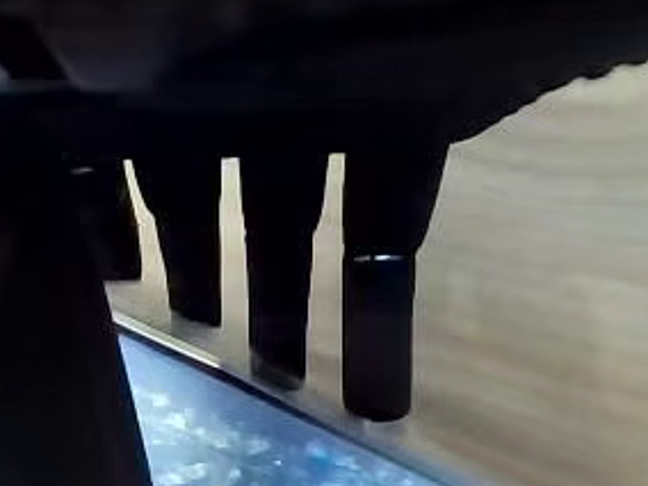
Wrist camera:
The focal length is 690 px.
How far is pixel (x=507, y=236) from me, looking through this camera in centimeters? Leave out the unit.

25.6

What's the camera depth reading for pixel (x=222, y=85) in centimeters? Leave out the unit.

5.6

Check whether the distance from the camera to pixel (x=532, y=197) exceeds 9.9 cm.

yep

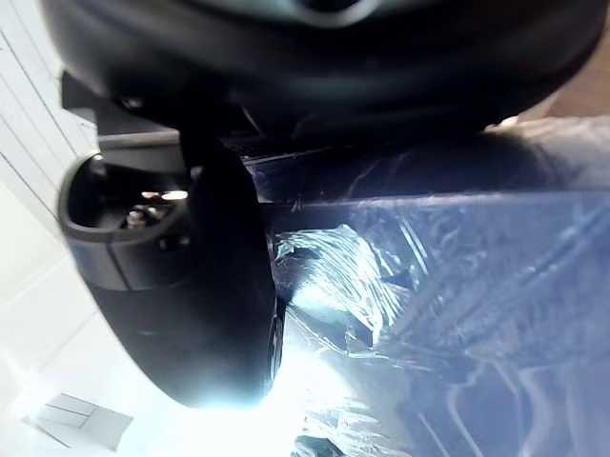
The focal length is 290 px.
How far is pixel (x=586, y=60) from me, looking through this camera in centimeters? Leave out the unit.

4.6

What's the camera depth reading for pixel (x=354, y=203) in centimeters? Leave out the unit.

6.4

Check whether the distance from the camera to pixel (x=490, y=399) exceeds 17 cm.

nope

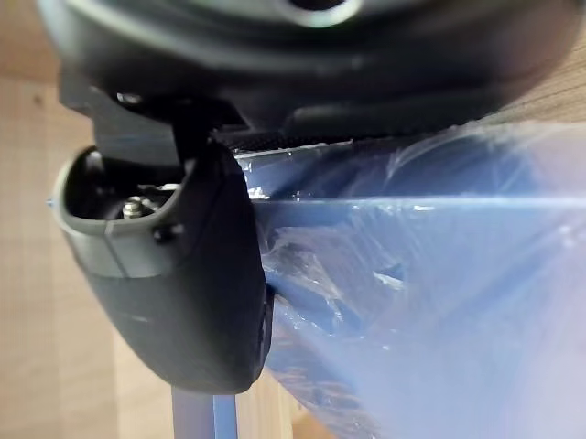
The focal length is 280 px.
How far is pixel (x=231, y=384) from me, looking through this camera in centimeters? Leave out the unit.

8.5

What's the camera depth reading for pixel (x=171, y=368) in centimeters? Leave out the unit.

7.4

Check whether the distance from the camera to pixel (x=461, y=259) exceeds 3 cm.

yep

